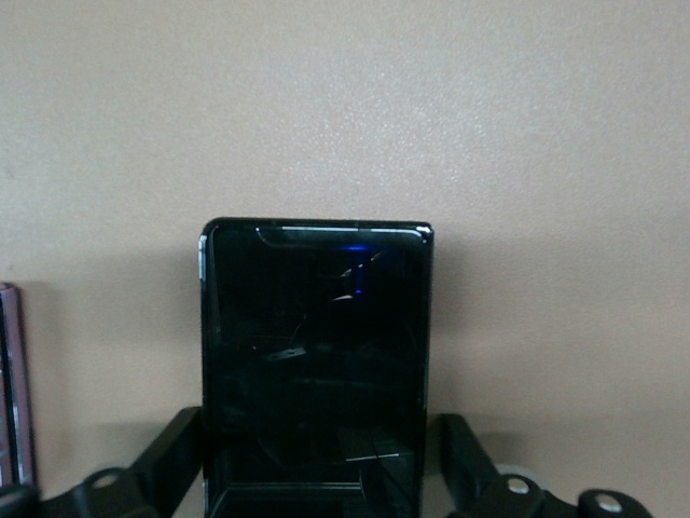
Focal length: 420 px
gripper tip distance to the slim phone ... 48 mm
